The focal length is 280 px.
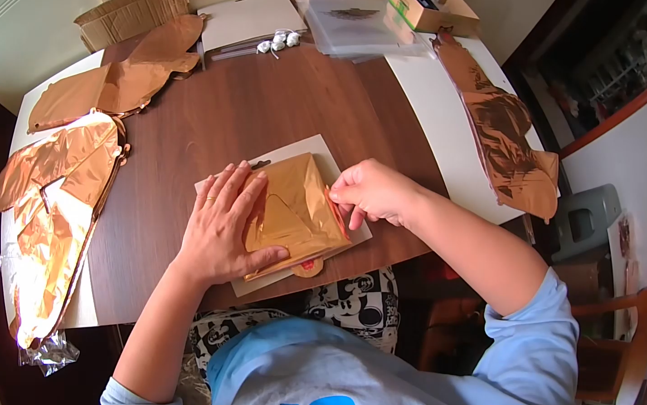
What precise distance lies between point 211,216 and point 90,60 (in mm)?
519

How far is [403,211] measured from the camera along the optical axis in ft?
0.926

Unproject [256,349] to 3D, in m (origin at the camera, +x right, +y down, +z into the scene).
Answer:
(-0.110, 0.251, 0.420)

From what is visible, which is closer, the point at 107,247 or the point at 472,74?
the point at 107,247

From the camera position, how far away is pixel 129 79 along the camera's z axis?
37.6cm

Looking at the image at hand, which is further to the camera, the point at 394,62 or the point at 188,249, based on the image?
the point at 394,62

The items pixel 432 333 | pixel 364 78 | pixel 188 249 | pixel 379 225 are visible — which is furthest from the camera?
pixel 432 333

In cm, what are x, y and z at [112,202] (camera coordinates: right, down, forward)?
(-31.0, -0.4, 32.6)

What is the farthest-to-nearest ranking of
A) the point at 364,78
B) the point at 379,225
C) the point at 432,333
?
the point at 432,333, the point at 364,78, the point at 379,225

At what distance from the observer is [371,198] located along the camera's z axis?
298mm

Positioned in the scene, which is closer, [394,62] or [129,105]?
[129,105]

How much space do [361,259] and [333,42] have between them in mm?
380

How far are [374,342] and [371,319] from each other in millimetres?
45

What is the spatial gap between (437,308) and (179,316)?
687mm

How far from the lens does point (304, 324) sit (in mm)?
465

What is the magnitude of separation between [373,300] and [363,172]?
266mm

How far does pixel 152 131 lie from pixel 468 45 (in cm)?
71.3

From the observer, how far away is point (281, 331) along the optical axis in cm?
45.0

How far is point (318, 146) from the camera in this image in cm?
38.7

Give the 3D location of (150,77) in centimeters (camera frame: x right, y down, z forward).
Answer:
(-29.3, -22.5, 38.2)

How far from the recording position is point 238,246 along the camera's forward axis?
30.4 cm

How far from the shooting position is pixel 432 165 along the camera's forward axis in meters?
0.415

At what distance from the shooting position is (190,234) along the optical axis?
303 mm
